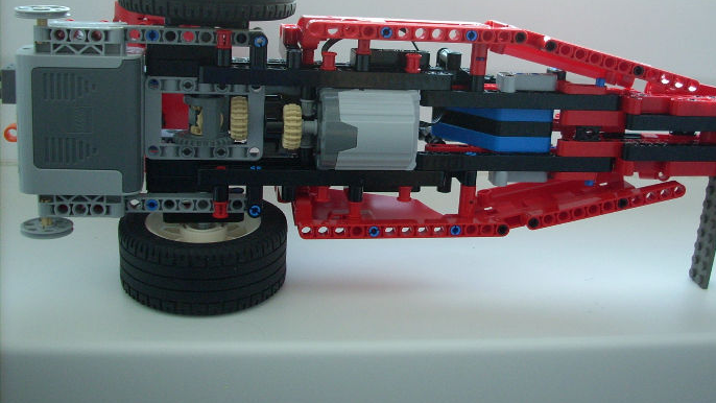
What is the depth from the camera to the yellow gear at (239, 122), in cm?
43.2
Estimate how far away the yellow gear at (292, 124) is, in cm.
41.8
